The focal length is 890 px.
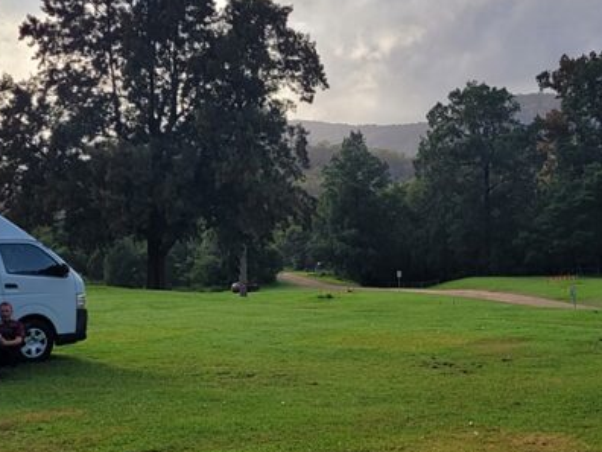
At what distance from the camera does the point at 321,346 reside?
16276mm

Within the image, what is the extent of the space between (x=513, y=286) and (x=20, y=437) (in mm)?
50143

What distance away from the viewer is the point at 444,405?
1033cm

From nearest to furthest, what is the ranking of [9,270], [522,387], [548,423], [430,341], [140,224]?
[548,423] → [522,387] → [9,270] → [430,341] → [140,224]

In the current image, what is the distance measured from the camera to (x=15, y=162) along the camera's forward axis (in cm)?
4470

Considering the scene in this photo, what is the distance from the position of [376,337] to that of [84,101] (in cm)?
3145

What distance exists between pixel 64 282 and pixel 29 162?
31975 mm

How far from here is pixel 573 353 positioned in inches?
576

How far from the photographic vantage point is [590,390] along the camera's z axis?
11142 millimetres

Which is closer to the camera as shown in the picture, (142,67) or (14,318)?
(14,318)

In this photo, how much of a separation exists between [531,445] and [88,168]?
3751cm

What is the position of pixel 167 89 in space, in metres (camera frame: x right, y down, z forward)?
(-7.00, -7.21, 46.55)

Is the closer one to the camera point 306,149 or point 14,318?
point 14,318

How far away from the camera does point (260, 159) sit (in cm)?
4473

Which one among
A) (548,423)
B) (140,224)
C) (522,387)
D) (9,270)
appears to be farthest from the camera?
(140,224)

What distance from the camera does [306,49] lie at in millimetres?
46909

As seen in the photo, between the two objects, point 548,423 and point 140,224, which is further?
point 140,224

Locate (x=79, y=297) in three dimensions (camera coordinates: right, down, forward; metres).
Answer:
(-3.68, 1.18, 14.84)

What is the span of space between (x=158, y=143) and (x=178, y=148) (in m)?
1.04

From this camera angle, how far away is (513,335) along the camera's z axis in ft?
57.8

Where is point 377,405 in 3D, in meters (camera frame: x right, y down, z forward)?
(0.88, 2.06, 10.33)

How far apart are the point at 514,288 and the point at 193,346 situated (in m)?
41.5

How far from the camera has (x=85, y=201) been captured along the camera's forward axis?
143 feet
